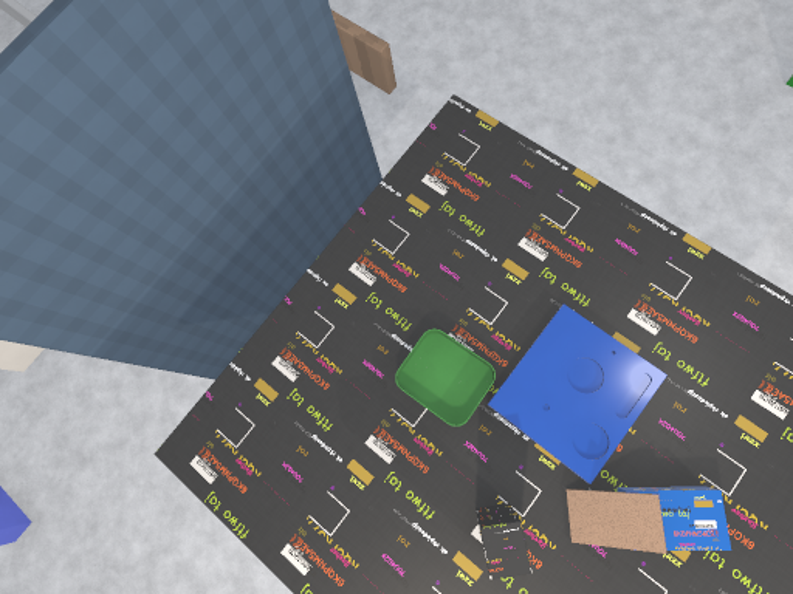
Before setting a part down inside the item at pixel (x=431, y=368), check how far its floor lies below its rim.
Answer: Approximately 22 millimeters
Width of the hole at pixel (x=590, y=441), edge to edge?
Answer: Approximately 43 millimeters
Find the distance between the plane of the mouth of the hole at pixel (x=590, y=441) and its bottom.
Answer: Approximately 6 millimeters
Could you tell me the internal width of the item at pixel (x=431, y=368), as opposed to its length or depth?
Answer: Approximately 90 millimeters
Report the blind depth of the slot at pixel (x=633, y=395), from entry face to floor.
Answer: Approximately 5 millimeters
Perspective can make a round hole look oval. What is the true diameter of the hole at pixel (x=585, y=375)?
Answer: Approximately 45 millimeters
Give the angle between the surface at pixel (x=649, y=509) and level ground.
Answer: Approximately 31°
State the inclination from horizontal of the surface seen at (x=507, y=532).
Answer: Approximately 1°
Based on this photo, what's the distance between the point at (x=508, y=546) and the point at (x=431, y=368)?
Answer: Approximately 236 millimeters
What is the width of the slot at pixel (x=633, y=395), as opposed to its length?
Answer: Approximately 15 millimeters
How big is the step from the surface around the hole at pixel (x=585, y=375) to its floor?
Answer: Approximately 6 millimeters
